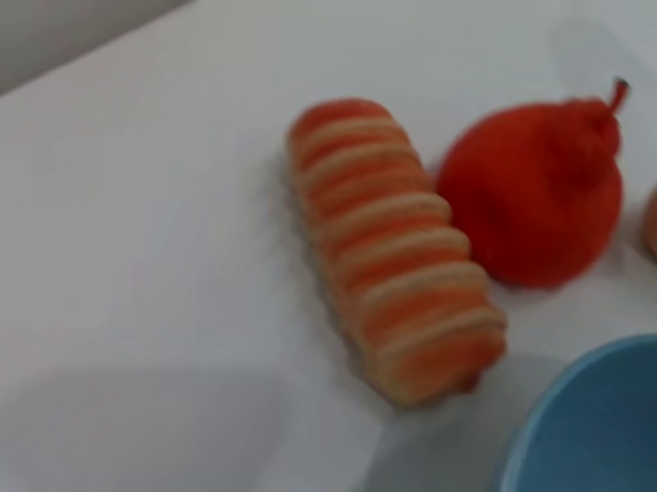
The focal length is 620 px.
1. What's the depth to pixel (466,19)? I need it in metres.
0.399
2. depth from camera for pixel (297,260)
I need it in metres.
0.282
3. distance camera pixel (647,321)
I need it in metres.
0.292
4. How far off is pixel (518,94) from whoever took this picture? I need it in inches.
14.4
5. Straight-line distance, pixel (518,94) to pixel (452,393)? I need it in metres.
0.204
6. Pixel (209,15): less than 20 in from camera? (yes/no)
Yes.
